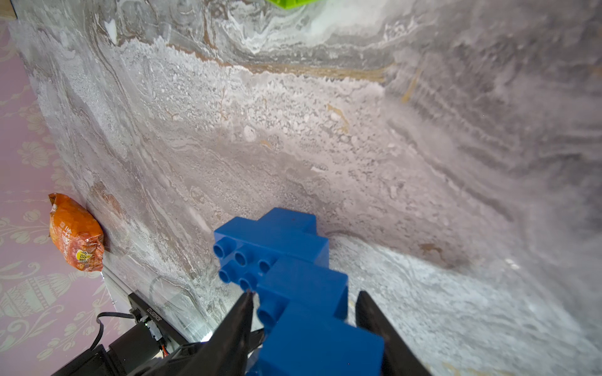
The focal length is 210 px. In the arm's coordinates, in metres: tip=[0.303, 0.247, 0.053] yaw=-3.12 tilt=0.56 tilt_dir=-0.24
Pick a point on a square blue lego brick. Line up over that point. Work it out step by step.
Square blue lego brick: at (312, 345)
Going straight down, the gripper lands at: (339, 251)
Offset right in the image ≈ 0.016 m (measured parallel to the ground, though from here the point appears left of the landing spot)
Offset up in the image ≈ 0.015 m (measured parallel to the ground, though from here the point appears below the landing spot)
Image right, in the arm's axes = (cos(yaw), sin(yaw)) = (cos(-3.12), sin(-3.12)) = (-1.000, -0.022)
Image up, in the arm's axes = (-sin(yaw), cos(yaw)) = (0.022, -1.000)
Move = offset right × image right + offset up × image up = 0.016 × (-1.000, -0.022) + 0.015 × (0.022, -1.000) = (-0.016, -0.015) m
Target = tip + move = (0.303, 0.247) + (-0.016, -0.015) = (0.287, 0.232) m
Length of the move = √((-0.016)² + (-0.015)²) = 0.022 m
Lined up to begin with (within 0.02 m)? 0.022 ≥ 0.02, so no
